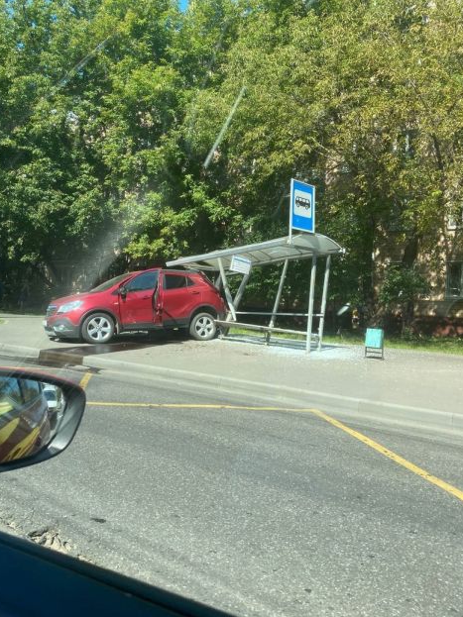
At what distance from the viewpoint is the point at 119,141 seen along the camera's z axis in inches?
871

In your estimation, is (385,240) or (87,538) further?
(385,240)

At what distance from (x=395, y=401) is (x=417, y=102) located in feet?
30.3

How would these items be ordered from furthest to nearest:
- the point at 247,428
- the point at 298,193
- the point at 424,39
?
the point at 424,39 > the point at 298,193 > the point at 247,428

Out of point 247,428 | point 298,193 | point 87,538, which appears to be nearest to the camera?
point 87,538

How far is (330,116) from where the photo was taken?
17.4 metres

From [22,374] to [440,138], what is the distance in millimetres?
14545

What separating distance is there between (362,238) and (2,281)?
19.7m

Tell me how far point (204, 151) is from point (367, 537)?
18.7 m

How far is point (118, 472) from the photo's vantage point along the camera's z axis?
519cm

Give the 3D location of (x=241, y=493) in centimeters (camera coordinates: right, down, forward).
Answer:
(8, 146, 478)

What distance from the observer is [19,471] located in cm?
517

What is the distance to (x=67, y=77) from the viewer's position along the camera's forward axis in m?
23.8

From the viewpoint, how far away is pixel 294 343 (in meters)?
15.3

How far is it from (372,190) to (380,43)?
4266 millimetres

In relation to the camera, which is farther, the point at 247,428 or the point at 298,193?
the point at 298,193

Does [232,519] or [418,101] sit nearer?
[232,519]

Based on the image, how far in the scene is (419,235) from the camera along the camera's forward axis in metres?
18.9

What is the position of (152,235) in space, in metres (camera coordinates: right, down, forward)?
(-3.07, -2.84, 23.39)

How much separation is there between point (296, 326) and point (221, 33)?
11.3 metres

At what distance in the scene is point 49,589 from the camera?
4.95 ft

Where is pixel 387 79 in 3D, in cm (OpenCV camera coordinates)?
(410, -603, 1589)

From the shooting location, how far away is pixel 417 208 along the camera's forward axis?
16.3 meters
